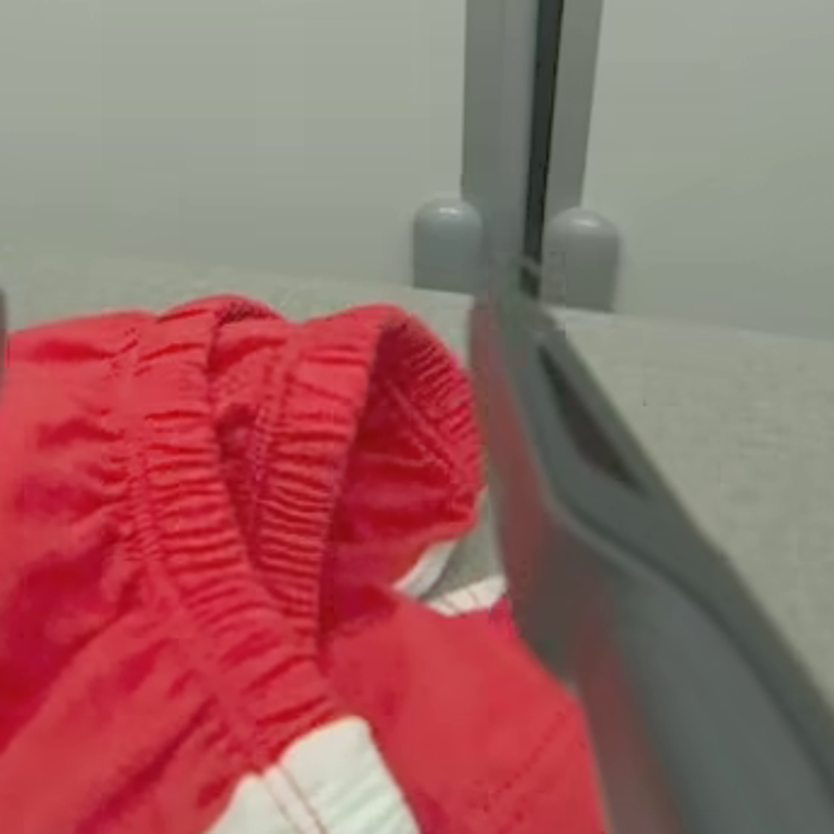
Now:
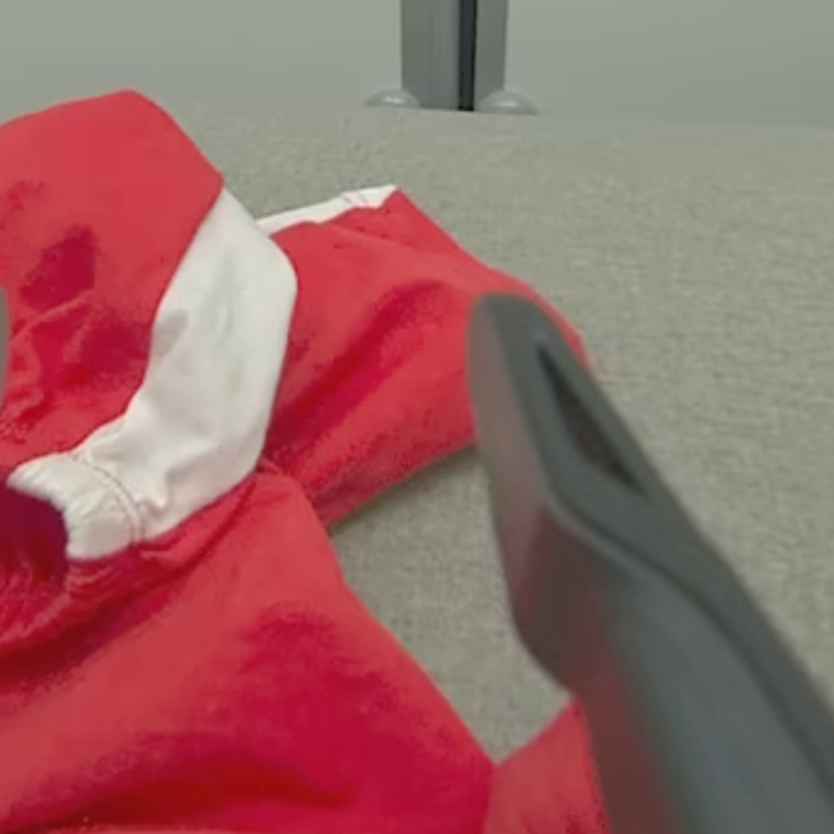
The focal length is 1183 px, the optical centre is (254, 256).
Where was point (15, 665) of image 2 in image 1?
out of view
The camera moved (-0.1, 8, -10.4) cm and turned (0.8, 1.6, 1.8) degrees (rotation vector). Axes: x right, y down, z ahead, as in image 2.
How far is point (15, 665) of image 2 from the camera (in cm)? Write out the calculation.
Match in image 1: out of view, so can't triangulate
Depth by eye ≈ 19.9 cm
